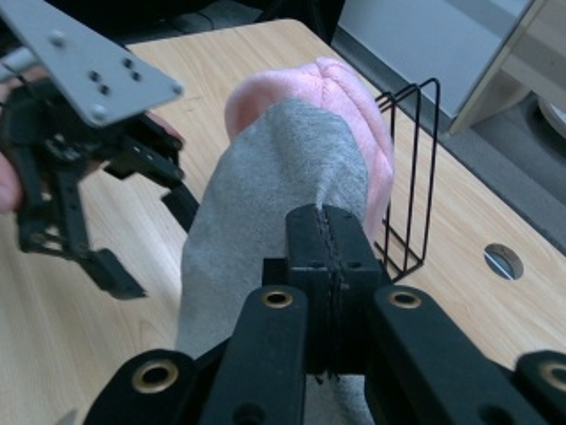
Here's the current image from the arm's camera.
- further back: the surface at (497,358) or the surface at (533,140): The surface at (533,140)
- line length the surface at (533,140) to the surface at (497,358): 1608 mm
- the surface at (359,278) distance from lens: 79 mm
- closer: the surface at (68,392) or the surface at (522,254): The surface at (68,392)
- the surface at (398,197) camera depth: 485 mm
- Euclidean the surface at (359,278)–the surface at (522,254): 479 mm
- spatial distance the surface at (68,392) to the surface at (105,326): 55 mm
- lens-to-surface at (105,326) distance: 331 mm
